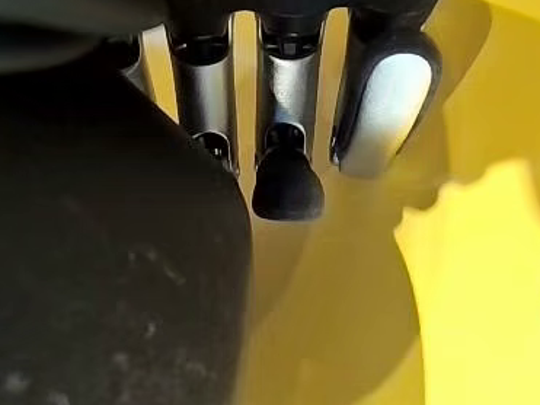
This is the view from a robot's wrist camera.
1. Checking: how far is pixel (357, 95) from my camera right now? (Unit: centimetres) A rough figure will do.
10 centimetres from the camera.
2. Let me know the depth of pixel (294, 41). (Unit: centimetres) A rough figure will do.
10 centimetres.
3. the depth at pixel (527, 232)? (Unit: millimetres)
Pixel (527, 232) sits about 133 millimetres away.
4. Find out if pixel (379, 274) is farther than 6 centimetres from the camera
Yes
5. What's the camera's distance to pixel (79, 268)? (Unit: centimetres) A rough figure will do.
Somewhere near 5 centimetres.
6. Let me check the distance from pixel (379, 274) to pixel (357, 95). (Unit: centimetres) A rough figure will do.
I'd say 7 centimetres.
